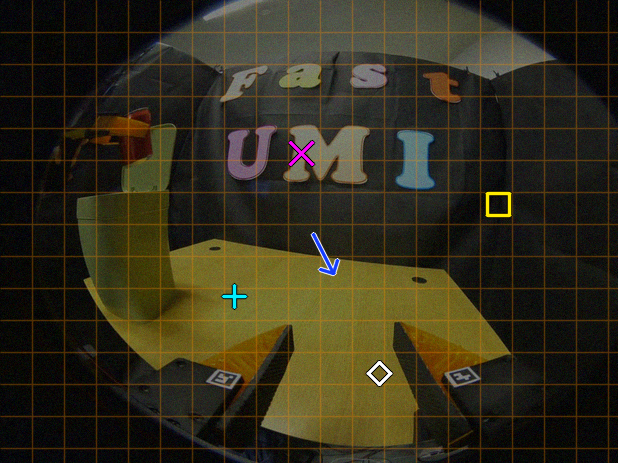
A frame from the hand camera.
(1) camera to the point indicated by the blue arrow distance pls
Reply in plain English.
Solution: The camera depth at the point indicated by the blue arrow is 69.1 cm.
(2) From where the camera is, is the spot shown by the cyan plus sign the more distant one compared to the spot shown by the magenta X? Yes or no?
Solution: no
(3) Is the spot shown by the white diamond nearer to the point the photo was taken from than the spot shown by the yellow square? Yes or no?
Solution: yes
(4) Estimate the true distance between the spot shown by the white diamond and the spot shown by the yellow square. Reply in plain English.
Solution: Between the spot shown by the white diamond and the spot shown by the yellow square, the distance is 92.1 cm.
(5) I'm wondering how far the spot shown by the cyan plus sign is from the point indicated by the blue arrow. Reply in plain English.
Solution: Measured point to point, the point indicated by the blue arrow and the spot shown by the cyan plus sign are 34.0 cm apart.
